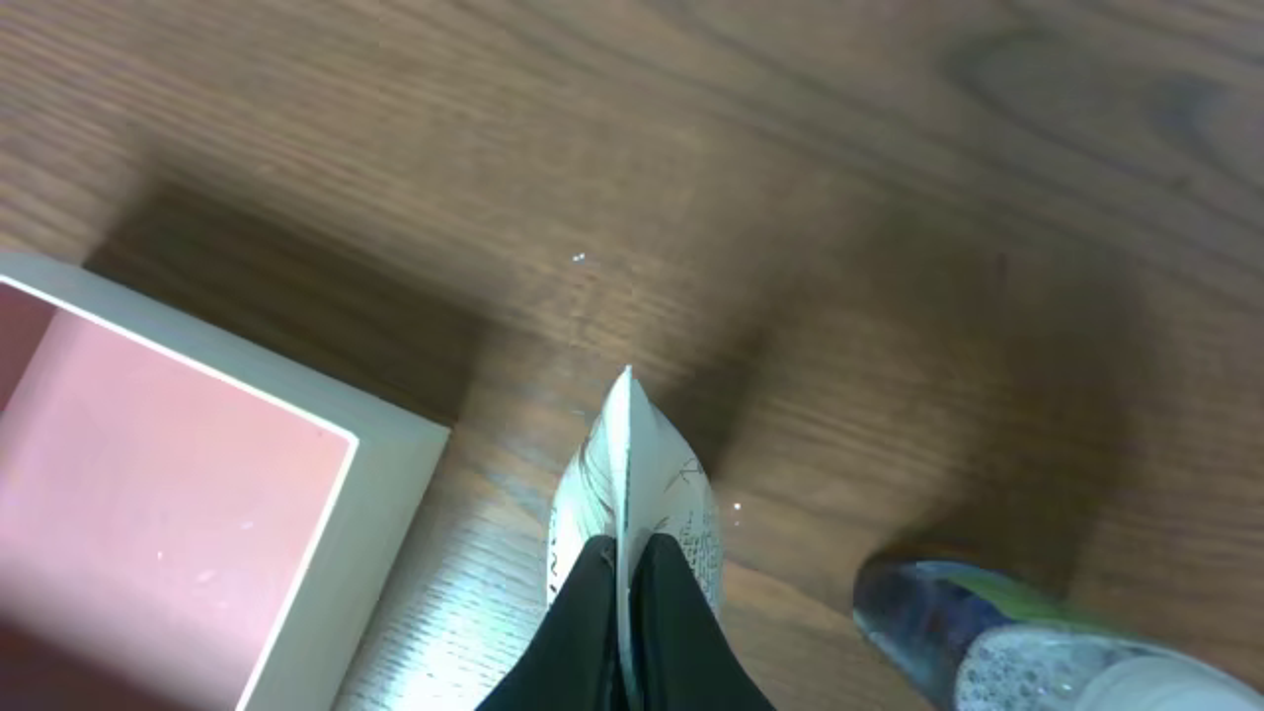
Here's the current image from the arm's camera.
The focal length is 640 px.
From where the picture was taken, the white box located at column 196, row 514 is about 272 mm away.
